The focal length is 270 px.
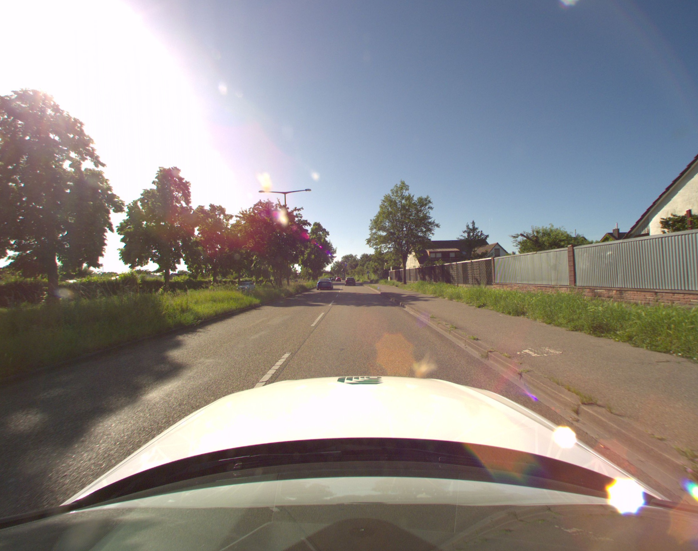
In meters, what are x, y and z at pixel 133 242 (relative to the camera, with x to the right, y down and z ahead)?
(-21.86, -3.30, 28.01)

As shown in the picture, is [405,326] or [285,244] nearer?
[405,326]

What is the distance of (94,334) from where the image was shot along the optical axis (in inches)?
240

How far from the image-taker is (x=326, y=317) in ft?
33.0

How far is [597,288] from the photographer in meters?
9.65

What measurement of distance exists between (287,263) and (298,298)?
860cm

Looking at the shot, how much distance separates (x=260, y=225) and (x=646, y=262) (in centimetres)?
2287

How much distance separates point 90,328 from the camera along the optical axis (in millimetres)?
6312

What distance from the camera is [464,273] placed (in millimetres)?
21630

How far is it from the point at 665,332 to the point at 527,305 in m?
3.43

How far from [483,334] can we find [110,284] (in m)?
35.7

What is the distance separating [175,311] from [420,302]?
10.2 meters

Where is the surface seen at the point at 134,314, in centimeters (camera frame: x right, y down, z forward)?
(-574, 104, 743)

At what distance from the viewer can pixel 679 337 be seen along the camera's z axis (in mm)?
4038

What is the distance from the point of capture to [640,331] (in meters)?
4.55

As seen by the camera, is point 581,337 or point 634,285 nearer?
point 581,337

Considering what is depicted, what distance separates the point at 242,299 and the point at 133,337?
7.77 metres

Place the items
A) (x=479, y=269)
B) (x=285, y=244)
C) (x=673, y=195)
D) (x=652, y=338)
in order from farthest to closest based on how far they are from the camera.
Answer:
1. (x=285, y=244)
2. (x=479, y=269)
3. (x=673, y=195)
4. (x=652, y=338)

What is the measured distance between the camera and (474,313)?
29.3 feet

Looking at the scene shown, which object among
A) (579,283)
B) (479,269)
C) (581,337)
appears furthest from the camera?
(479,269)

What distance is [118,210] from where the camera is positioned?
77.9ft

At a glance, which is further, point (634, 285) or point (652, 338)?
point (634, 285)

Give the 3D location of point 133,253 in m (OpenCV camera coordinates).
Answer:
(-21.47, -2.15, 27.53)
